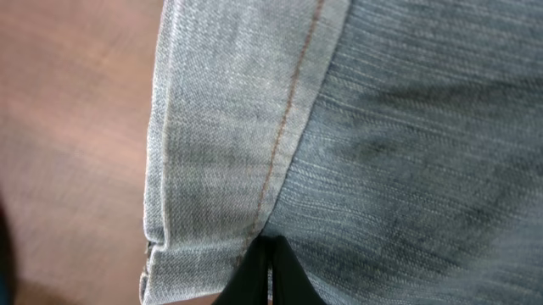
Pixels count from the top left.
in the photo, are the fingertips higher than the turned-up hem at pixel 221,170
No.
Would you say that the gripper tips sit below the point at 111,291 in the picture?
No.
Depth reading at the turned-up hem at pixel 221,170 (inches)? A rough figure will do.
3 inches, roughly.
